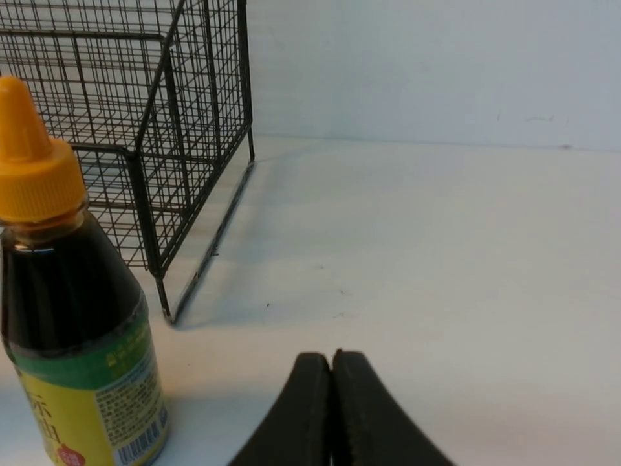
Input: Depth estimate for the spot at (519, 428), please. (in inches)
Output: Around 11.4 in
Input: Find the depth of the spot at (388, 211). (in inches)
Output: Around 18.4 in
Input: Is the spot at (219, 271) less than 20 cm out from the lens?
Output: No
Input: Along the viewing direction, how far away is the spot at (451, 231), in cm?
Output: Around 44.1 cm
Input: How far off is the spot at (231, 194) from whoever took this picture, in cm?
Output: Around 50.0 cm
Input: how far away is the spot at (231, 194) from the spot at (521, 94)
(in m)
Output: Around 0.274 m
